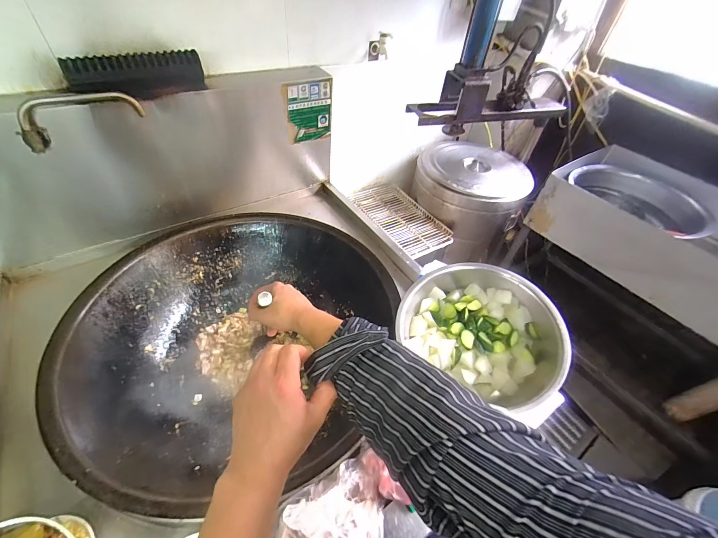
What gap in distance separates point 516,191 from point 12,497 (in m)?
1.77

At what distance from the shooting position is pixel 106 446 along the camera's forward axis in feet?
2.01

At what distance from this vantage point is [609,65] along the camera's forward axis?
5.060ft

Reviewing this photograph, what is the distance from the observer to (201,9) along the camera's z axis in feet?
2.76

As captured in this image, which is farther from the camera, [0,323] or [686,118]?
[686,118]

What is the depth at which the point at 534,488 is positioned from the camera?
21.3 centimetres

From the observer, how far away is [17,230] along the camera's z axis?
0.99m

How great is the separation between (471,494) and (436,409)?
63 mm

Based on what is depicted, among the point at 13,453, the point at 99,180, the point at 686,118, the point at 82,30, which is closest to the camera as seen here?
the point at 13,453

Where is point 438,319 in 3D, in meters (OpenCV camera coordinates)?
(0.209, 0.133, 0.821)

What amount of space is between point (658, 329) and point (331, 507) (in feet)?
6.94

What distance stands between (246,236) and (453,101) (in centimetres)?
100.6

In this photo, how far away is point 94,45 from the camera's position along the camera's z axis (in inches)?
30.17

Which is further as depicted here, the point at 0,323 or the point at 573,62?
the point at 573,62

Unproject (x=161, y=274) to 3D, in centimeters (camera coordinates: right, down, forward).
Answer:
(-61.5, 1.7, 97.2)

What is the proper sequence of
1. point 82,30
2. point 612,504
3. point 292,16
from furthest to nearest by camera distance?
1. point 292,16
2. point 82,30
3. point 612,504

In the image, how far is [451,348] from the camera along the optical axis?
0.78m

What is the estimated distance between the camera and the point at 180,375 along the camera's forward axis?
2.999 ft

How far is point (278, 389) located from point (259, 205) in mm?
1007

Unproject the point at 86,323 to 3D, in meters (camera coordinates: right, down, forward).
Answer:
(-0.684, 0.138, 0.781)

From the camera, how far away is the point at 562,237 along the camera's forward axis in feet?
4.65

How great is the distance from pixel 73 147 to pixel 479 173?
5.274ft

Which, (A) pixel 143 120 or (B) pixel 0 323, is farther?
(A) pixel 143 120
